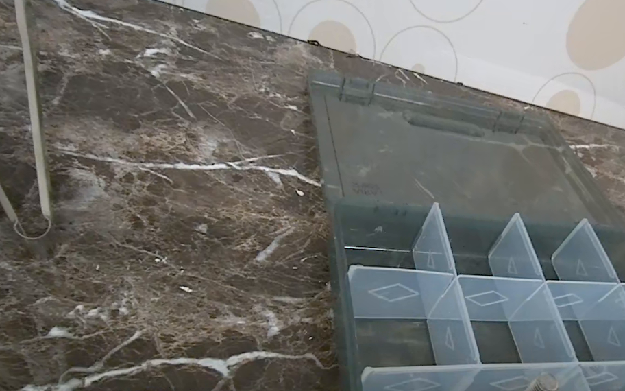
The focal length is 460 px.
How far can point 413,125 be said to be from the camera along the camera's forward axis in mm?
494

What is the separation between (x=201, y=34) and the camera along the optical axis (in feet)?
1.72

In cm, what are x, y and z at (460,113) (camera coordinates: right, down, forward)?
(16.7, -8.5, 51.1)

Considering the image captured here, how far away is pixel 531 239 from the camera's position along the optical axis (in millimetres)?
372

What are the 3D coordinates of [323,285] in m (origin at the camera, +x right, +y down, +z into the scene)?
(0.010, 0.063, 0.342)

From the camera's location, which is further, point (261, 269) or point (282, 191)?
point (282, 191)

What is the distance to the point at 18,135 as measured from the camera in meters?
0.39

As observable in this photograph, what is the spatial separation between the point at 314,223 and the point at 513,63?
39.5 cm

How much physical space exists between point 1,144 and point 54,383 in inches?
7.04

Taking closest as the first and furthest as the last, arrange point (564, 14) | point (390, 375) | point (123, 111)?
point (390, 375) → point (123, 111) → point (564, 14)

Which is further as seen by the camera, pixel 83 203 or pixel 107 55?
pixel 107 55

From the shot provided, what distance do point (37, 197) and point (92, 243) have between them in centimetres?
4.9

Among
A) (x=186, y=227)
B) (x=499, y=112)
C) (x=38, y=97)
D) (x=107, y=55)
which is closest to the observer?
(x=186, y=227)

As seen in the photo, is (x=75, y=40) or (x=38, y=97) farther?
(x=75, y=40)

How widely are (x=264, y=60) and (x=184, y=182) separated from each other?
0.18 meters

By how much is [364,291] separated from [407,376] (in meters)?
0.07

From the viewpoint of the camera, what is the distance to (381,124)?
0.48m

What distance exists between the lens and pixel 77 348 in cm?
28.9

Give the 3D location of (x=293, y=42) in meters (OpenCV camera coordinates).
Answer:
(-0.013, -0.153, 0.554)

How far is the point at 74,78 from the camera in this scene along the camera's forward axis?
443 mm

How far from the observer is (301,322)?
0.32 m

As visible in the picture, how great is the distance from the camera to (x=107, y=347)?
291mm

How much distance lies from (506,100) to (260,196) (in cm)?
36.4
